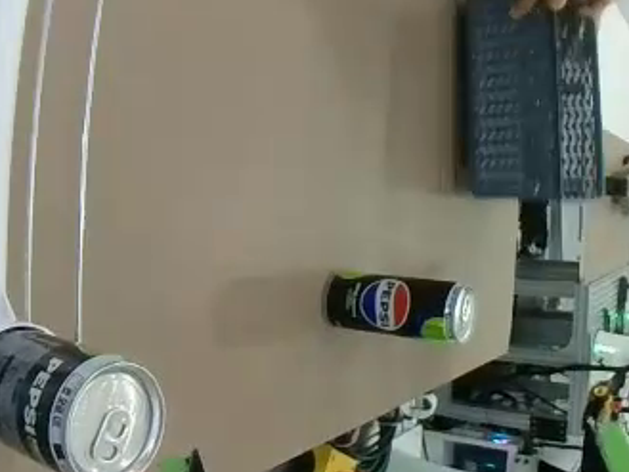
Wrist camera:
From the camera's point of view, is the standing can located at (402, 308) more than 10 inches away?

Yes.

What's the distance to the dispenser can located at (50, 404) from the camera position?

The dispenser can located at (50, 404) sits about 256 millimeters away.

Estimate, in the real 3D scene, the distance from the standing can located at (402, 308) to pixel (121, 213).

Around 274 millimeters.

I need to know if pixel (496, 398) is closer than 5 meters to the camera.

Yes.

